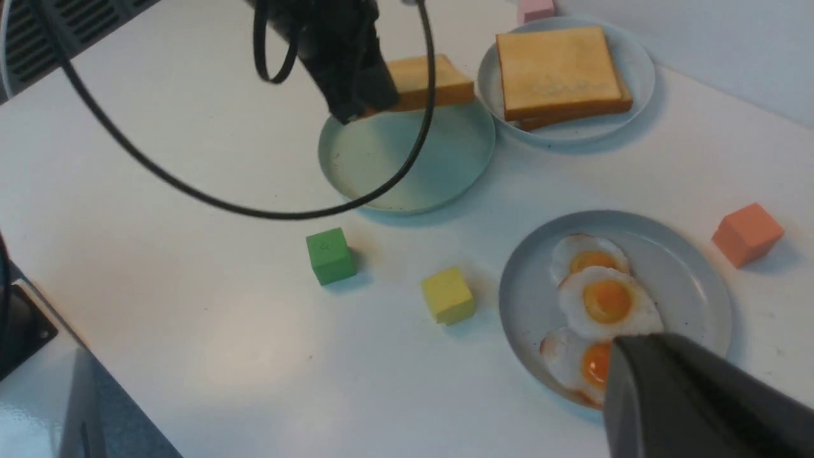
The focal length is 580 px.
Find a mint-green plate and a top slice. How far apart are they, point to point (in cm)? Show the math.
Mint-green plate: pixel (365, 147), depth: about 62.1 cm
Top slice: pixel (558, 75), depth: about 59.9 cm
Gap across the image: about 21.3 cm
Depth gap = 62.1 - 59.9 = 2.2 cm
Total distance = sqrt(gap across the image^2 + depth gap^2) = sqrt(21.3^2 + 2.2^2) = 21.4 cm
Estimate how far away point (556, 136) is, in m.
0.60
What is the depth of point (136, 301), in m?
0.55
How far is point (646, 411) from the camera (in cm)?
8.7
